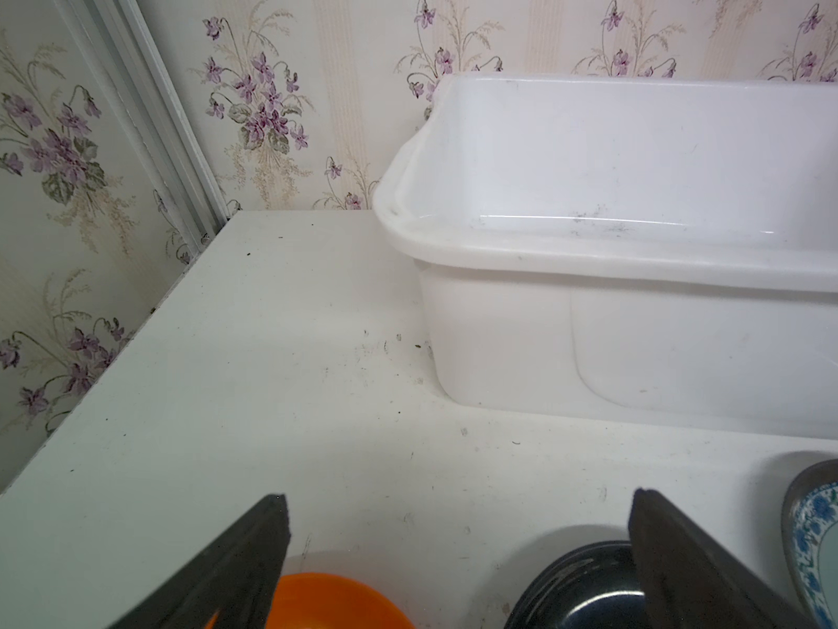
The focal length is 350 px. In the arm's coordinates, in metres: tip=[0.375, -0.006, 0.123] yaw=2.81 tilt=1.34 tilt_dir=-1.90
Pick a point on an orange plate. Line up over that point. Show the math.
Orange plate: pixel (337, 599)
Going straight down, the gripper lands at: (467, 617)
Gap right in the picture ≈ -0.059 m
Gap up in the picture ≈ 0.003 m
Picture right, in the arm's axes = (cos(yaw), sin(yaw)) = (cos(2.81), sin(2.81)) = (-0.946, 0.326)
Picture up, in the arm's axes = (-sin(yaw), cos(yaw)) = (-0.326, -0.946)
Move = gap right × picture right + gap up × picture up = -0.059 × (-0.946, 0.326) + 0.003 × (-0.326, -0.946) = (0.055, -0.022) m
Goal = tip + move = (0.375, -0.006) + (0.055, -0.022) = (0.430, -0.028) m
Length of the move = √(0.055² + (-0.022)²) = 0.059 m
Already lined up (within 0.02 m)? 0.059 ≥ 0.02, so no
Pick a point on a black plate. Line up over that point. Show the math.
Black plate: pixel (575, 588)
Going straight down, the gripper lands at: (467, 617)
Gap right in the picture ≈ 0.051 m
Gap up in the picture ≈ 0.007 m
Picture right, in the arm's axes = (cos(yaw), sin(yaw)) = (cos(2.81), sin(2.81)) = (-0.946, 0.326)
Picture up, in the arm's axes = (-sin(yaw), cos(yaw)) = (-0.326, -0.946)
Move = gap right × picture right + gap up × picture up = 0.051 × (-0.946, 0.326) + 0.007 × (-0.326, -0.946) = (-0.051, 0.010) m
Goal = tip + move = (0.375, -0.006) + (-0.051, 0.010) = (0.324, 0.004) m
Length of the move = √((-0.051)² + 0.010²) = 0.052 m
Already lined up (within 0.02 m)? 0.052 ≥ 0.02, so no
